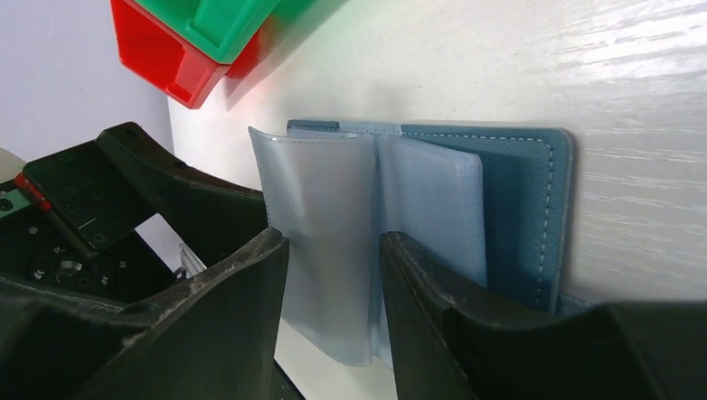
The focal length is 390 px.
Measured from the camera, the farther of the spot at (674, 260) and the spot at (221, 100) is the spot at (221, 100).
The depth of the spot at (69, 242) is 17.6 cm.
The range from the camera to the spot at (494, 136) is 10.8 cm.
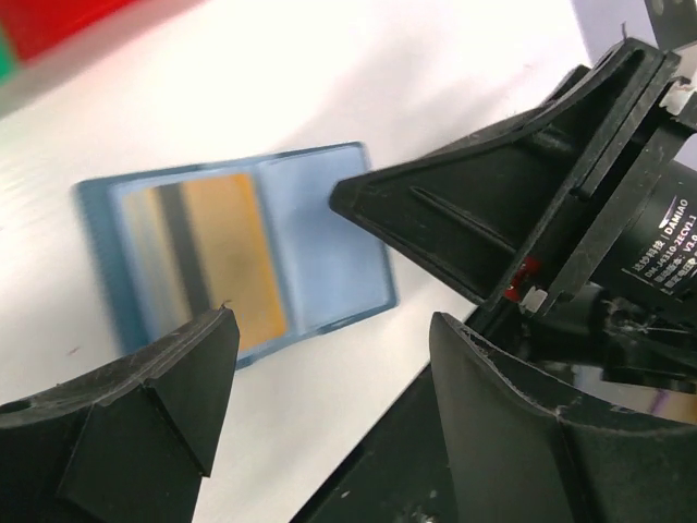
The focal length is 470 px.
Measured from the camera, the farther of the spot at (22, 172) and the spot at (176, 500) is the spot at (22, 172).
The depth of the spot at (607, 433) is 4.7 cm.
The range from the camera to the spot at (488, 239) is 18.1 cm.
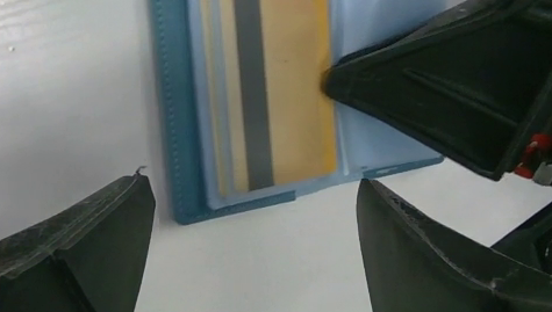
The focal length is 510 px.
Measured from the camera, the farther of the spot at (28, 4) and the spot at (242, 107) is the spot at (242, 107).
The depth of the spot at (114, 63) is 19.0 cm.
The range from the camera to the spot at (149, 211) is 14.6 cm.
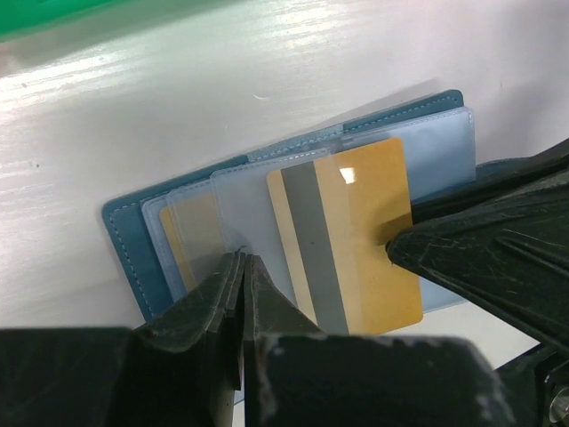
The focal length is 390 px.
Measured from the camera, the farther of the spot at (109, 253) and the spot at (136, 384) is the spot at (109, 253).
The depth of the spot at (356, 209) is 15.3 cm.
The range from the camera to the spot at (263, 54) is 14.5 cm.
